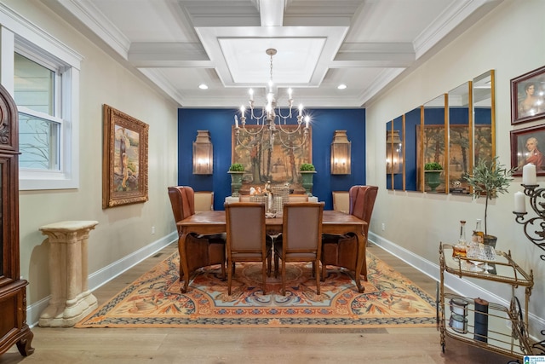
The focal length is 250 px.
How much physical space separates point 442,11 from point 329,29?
3.68ft

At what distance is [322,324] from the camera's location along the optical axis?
2117 millimetres

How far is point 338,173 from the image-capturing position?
17.2ft

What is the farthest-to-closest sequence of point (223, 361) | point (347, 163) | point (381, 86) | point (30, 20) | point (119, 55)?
point (347, 163) → point (381, 86) → point (119, 55) → point (30, 20) → point (223, 361)

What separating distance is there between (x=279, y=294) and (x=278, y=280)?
13.8 inches

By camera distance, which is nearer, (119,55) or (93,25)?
(93,25)

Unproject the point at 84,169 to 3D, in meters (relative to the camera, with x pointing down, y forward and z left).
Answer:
(-0.14, 2.73, 2.04)

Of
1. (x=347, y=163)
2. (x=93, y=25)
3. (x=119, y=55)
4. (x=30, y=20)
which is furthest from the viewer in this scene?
(x=347, y=163)

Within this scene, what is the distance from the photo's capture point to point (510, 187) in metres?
2.11

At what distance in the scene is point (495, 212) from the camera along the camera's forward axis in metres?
2.26

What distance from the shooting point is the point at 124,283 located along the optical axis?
9.71 feet

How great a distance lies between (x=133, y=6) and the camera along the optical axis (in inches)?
98.9

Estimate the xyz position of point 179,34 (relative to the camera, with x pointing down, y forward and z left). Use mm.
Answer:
(-1773, 3033, 1122)

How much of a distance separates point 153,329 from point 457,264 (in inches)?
93.8

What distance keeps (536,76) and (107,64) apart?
13.9 ft

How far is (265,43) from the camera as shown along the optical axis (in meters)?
3.15

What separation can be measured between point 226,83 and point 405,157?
10.2ft

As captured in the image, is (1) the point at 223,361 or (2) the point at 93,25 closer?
(1) the point at 223,361

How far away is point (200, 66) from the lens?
3.51 meters

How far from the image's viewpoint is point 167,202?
487 centimetres

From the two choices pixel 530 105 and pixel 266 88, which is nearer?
pixel 530 105

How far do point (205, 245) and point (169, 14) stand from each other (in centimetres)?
255

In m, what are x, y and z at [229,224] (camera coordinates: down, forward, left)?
(0.43, 2.53, 0.43)
